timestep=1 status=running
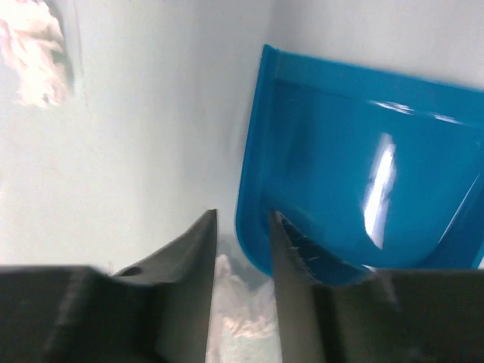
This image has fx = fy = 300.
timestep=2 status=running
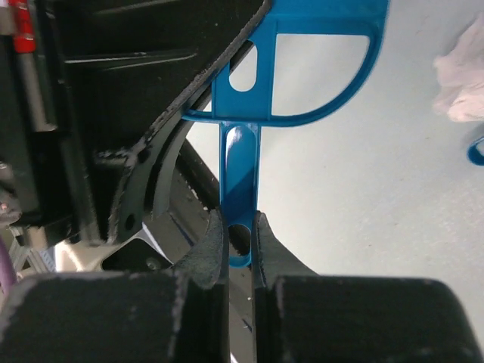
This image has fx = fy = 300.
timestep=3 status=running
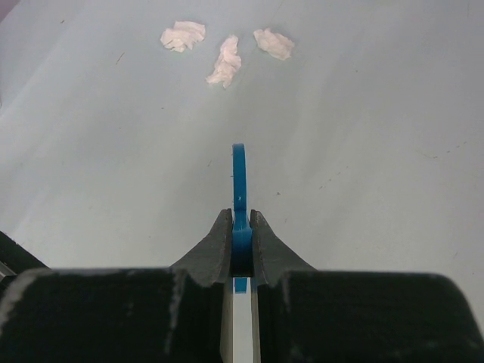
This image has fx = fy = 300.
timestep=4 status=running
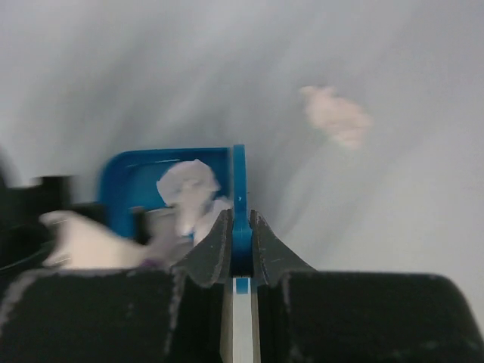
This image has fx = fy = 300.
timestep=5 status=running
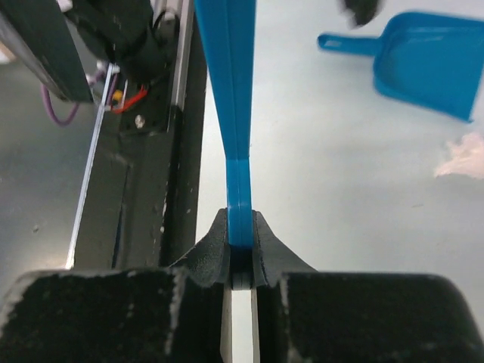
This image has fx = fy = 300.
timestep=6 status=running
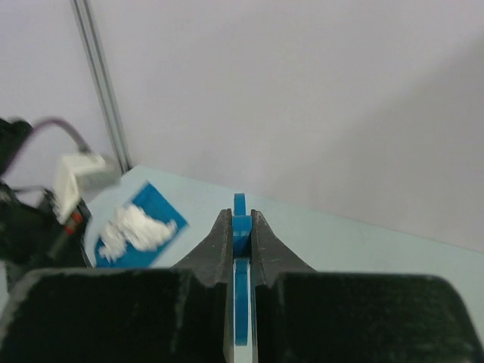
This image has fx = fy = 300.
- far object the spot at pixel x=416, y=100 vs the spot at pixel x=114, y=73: spot at pixel x=114, y=73
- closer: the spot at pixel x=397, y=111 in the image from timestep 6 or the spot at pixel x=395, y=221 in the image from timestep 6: spot at pixel x=397, y=111 in the image from timestep 6
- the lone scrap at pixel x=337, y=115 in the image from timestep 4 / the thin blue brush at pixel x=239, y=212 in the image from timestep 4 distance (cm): 17.4
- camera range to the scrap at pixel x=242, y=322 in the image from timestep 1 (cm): 19.6
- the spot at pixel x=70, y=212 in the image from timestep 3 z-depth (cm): 41.9
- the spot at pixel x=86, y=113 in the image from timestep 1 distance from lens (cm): 18.6
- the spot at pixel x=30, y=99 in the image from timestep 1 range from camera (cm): 19.4
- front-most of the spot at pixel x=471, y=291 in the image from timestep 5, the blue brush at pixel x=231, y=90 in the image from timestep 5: blue brush at pixel x=231, y=90 in the image from timestep 5
